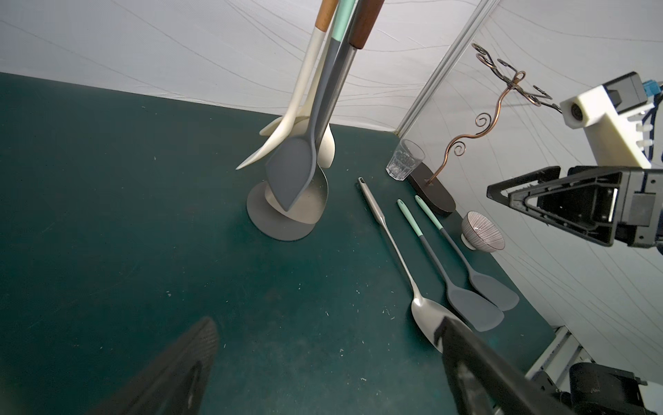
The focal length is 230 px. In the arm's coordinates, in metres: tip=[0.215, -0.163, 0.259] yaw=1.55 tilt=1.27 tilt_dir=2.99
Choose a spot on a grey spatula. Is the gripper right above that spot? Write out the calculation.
Grey spatula: pixel (292, 172)
Where the gripper would land: (240, 402)
Gap right in the picture: about -0.005 m (measured in the arm's xy plane; from this camera angle, the point appears right of the landing spot)
Gap up in the picture: about 0.221 m
Picture right, in the arm's axes = (cos(yaw), sin(yaw)) = (cos(1.55), sin(1.55)) = (0.021, 1.000)
Picture up, in the arm's axes = (-sin(yaw), cos(yaw)) = (-1.000, 0.021)
Move = gap right * picture right + gap up * picture up = -0.005 * (0.021, 1.000) + 0.221 * (-1.000, 0.021) = (-0.221, 0.000) m
Goal = tip + move = (0.215, -0.163) + (-0.221, 0.000) = (-0.006, -0.163) m
Length of the move = sqrt((-0.221)^2 + 0.000^2) = 0.221 m
Lined up (within 0.02 m)? 0.221 >= 0.02, so no
